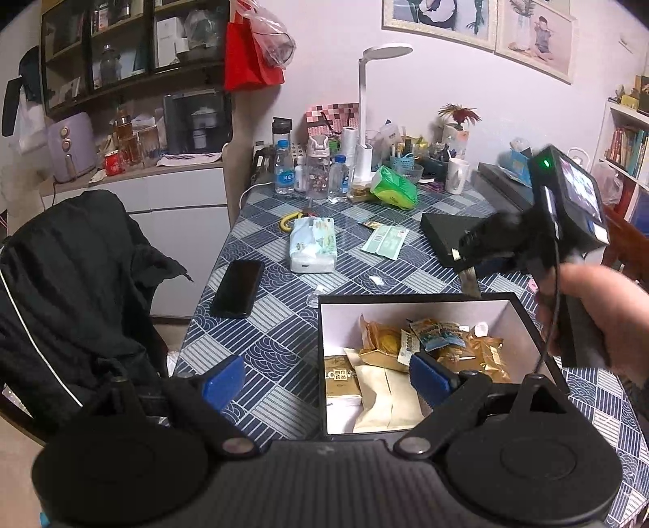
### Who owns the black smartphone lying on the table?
The photo cannot show its owner.

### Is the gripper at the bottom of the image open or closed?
The gripper is open.

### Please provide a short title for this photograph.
Gripper above a cluttered table

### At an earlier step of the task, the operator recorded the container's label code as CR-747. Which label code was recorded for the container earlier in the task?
The recorded label code was CR-747.

### Is distance camera to point (488, 210) smaller than 2000 millimetres?
yes

### If I'm looking through this camera, how far away is the box at (527, 321)?
~381 millimetres

### Which object, point (296, 108) or point (540, 233), has more distance to the camera?
point (296, 108)

### Say how far point (540, 233) is from point (218, 358).
~459 millimetres

